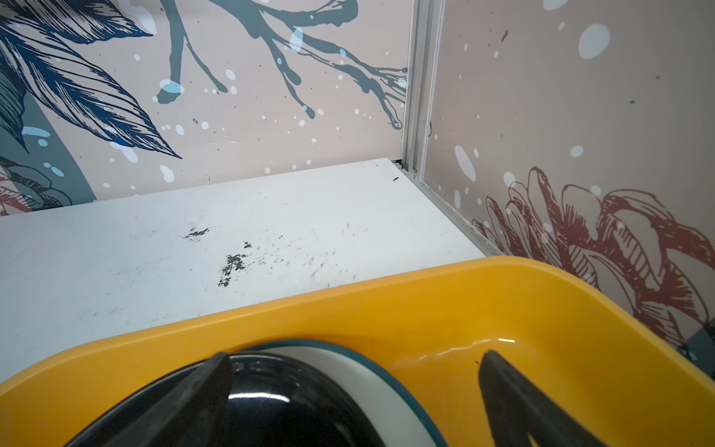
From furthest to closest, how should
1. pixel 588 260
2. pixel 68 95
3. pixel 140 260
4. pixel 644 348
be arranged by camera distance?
1. pixel 68 95
2. pixel 140 260
3. pixel 588 260
4. pixel 644 348

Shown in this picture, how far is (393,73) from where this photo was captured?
45.6 cm

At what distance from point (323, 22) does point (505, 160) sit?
333 millimetres

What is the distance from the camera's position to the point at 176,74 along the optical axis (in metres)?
0.374

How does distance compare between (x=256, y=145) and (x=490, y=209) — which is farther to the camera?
(x=256, y=145)

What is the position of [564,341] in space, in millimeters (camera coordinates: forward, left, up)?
(176, -147, -80)

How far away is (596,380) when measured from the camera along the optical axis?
16.0 cm

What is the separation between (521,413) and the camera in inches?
2.81

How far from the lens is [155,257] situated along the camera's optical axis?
0.977ft

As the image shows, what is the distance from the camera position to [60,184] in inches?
15.50

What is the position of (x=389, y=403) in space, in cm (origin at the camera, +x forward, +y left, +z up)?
(12.5, -1.6, -8.6)

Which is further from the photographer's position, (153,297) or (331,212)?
(331,212)

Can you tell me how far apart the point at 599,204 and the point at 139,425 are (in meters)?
0.327

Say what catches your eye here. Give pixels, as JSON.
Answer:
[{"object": "glossy black plate", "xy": [289, 406]}]

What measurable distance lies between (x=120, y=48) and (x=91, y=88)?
69 mm

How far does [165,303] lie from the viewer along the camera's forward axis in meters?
0.247

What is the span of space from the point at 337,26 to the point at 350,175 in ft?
0.725

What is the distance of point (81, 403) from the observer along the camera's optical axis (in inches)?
5.52
